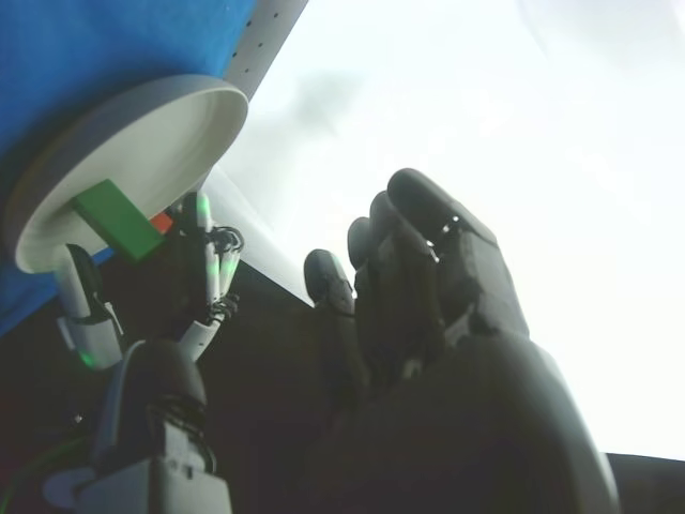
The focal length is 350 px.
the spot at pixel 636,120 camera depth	0.29 m.
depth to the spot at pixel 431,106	0.33 m.
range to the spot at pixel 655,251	0.35 m.
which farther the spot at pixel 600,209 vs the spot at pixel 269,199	The spot at pixel 269,199.
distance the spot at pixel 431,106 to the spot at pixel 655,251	0.27 m.
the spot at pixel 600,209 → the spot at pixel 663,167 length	0.06 m.
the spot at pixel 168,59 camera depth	0.19 m.
